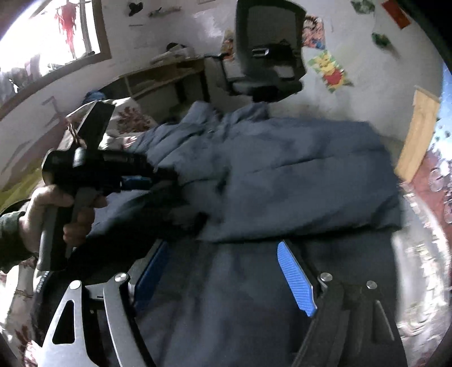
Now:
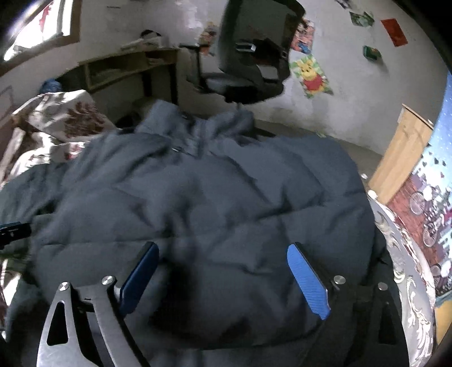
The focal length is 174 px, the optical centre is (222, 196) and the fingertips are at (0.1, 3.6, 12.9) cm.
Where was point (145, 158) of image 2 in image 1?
[188, 137]
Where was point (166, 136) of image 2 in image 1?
[202, 124]
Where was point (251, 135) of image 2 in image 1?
[266, 120]
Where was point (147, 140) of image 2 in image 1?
[188, 127]
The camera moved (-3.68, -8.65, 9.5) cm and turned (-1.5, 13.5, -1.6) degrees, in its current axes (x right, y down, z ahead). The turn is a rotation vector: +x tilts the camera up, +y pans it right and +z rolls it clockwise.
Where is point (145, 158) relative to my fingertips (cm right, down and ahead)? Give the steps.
In image 1: (188, 137)
Lens distortion: too large to triangulate
Depth ≈ 23.6 cm
Right of the camera ≈ -11.5 cm
Down from the camera ≈ -5.7 cm
Offset = (right, down, depth) - fingertips = (-11.5, -5.7, 23.6) - (0.1, 3.6, 12.9) = (-11.6, -9.3, 10.7) cm
Between the fingers? no
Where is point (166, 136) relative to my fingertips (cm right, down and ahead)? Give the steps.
In image 1: (202, 124)
Lens distortion: too large to triangulate
Depth ≈ 28.1 cm
Right of the camera ≈ -9.9 cm
Down from the camera ≈ -10.6 cm
Offset = (right, down, depth) - fingertips = (-9.9, -10.6, 28.1) - (0.1, 3.6, 12.9) = (-10.0, -14.2, 15.2) cm
Between the fingers? no
